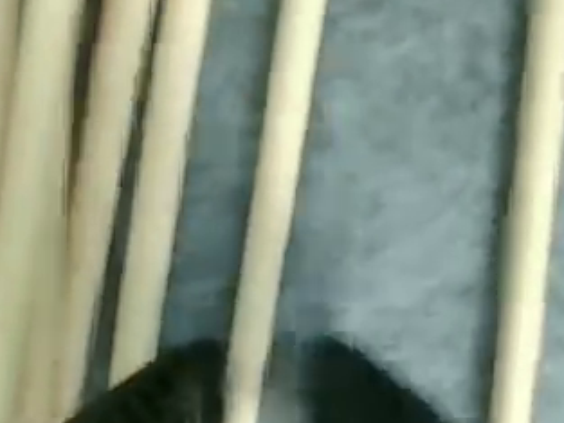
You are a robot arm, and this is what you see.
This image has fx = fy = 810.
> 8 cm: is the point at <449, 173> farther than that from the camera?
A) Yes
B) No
A
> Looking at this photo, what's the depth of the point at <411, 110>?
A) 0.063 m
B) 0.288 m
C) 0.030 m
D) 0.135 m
D
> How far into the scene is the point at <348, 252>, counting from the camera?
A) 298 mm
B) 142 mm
B
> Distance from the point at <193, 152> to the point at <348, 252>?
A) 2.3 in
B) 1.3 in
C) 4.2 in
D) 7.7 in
B
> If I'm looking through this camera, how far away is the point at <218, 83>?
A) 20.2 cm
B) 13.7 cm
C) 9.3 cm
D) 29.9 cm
B
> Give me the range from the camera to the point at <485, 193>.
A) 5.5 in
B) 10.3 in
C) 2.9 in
A
